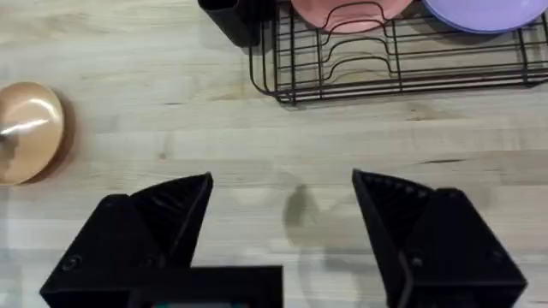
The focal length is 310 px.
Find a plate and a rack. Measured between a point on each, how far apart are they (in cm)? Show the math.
Plate: at (25, 128), depth ≈ 53.6 cm
Rack: at (394, 63), depth ≈ 45.4 cm
Gap in the image plane ≈ 60.8 cm
Depth gap = 53.6 − 45.4 = 8.2 cm
Total distance = √(gap in the image plane² + depth gap²) = √(60.8² + 8.2²) = 61.4 cm
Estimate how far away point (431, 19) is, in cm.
45.7
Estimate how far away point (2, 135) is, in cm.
54.1
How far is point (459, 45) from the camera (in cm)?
44.3
